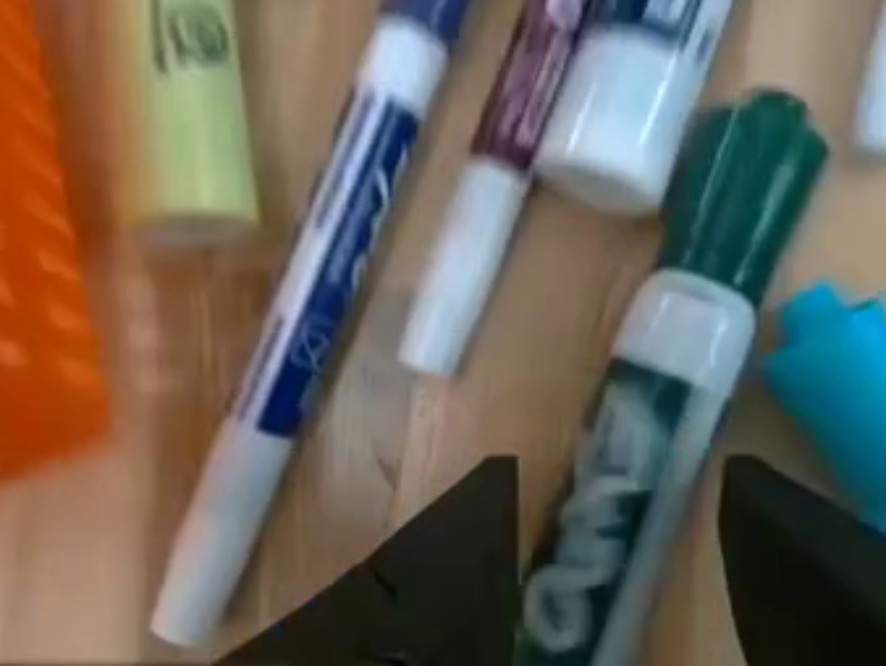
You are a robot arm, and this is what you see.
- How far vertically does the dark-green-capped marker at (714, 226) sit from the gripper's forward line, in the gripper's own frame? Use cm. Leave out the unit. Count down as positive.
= -3.3
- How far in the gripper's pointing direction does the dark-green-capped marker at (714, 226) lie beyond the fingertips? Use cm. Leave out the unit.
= 1.4
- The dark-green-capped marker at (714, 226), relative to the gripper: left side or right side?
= right
